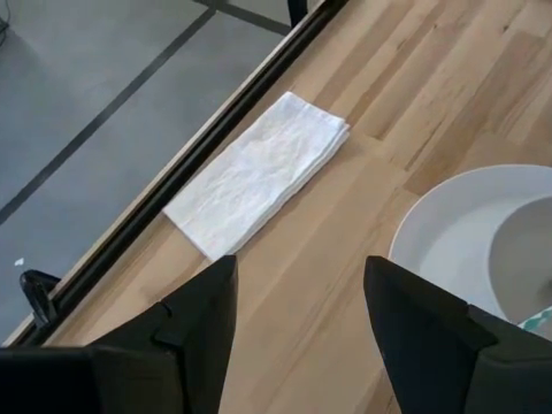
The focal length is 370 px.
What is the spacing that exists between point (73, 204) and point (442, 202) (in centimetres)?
164.7

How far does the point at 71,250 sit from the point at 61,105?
0.898 metres

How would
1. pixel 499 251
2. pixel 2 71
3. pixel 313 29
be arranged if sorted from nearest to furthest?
1. pixel 499 251
2. pixel 313 29
3. pixel 2 71

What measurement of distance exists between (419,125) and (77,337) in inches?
19.08

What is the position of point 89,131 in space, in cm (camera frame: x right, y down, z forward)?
(-92.6, -37.3, 183.7)

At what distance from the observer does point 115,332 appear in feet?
0.203

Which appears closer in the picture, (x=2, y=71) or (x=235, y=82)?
(x=235, y=82)

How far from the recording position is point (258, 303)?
0.406 metres

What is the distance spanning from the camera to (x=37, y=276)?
445mm

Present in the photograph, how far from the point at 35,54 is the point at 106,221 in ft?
4.637

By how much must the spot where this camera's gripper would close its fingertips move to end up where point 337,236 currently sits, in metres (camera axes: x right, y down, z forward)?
(0.060, 0.013, 0.313)

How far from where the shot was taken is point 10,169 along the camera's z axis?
1.825 meters

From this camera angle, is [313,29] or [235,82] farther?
[235,82]

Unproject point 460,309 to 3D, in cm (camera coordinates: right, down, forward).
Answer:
(3.6, 2.0, 7.3)

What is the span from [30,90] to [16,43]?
0.509 m

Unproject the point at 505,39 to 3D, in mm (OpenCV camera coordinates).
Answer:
(311, -227, 502)

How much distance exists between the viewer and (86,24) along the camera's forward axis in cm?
227.6

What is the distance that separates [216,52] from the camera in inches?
74.52

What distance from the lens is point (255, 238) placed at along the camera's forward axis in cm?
44.1

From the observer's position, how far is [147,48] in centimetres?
204.1

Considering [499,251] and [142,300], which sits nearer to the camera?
[499,251]

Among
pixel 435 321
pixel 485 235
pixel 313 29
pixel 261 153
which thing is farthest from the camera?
pixel 313 29

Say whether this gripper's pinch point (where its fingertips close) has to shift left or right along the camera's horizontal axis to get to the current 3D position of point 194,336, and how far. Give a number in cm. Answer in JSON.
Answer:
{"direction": "left", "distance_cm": 2.4}

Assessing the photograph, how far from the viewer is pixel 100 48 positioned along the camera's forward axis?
2.135 meters

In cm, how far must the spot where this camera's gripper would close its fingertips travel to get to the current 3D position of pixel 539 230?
30.5

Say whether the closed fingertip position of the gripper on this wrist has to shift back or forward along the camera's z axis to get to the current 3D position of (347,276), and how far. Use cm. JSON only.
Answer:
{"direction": "forward", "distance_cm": 29.0}

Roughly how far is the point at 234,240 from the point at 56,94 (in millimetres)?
2066
